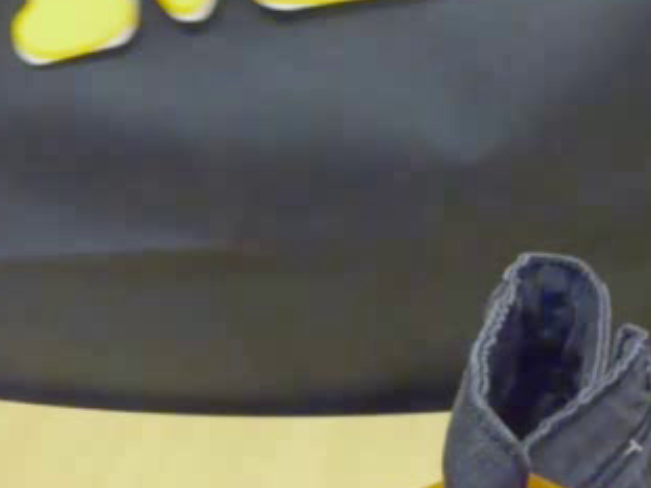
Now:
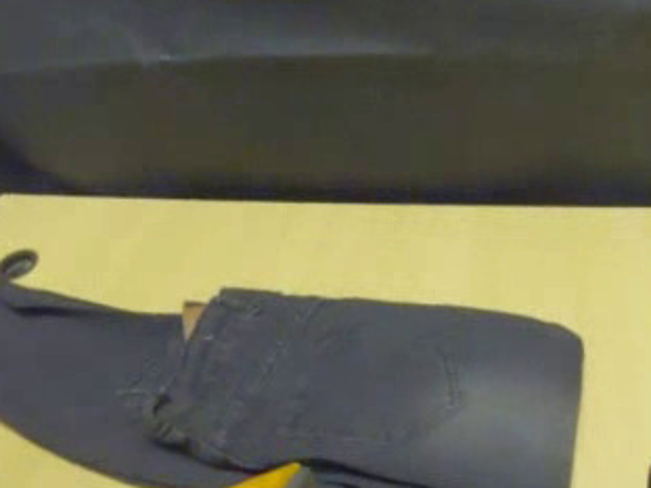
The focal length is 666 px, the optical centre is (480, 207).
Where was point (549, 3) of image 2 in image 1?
[356, 157]
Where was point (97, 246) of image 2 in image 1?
out of view
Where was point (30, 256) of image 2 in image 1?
out of view
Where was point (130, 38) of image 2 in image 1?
out of view
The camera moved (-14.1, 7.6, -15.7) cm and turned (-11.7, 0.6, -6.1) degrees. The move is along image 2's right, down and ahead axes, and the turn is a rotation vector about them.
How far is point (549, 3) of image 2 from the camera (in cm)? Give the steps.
In image 1: (356, 157)
Lens distortion: too large to triangulate
Estimated depth ≈ 58.0 cm
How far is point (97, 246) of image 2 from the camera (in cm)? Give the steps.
In image 1: out of view, so can't triangulate
Estimated depth ≈ 66.3 cm
